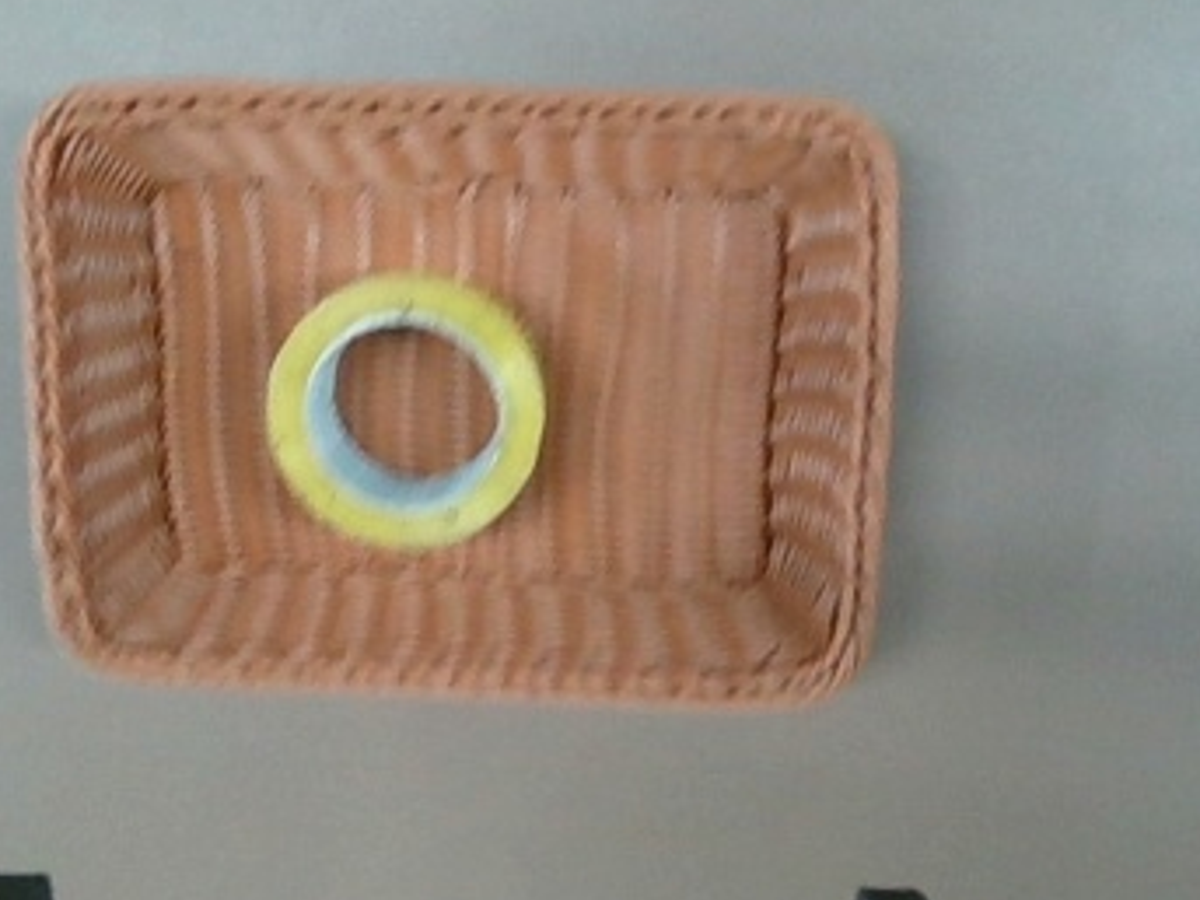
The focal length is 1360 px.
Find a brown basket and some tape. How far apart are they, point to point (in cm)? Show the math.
Brown basket: at (690, 250), depth ≈ 58.7 cm
Tape: at (379, 506), depth ≈ 57.7 cm
Offset in the image plane ≈ 17.3 cm
Depth offset = 58.7 - 57.7 = 1.0 cm
Total distance = sqrt(offset in the image plane^2 + depth offset^2) = sqrt(17.3^2 + 1.0^2) = 17.3 cm
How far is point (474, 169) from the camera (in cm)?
56.8
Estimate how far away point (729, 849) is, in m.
0.639
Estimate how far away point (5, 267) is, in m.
0.602
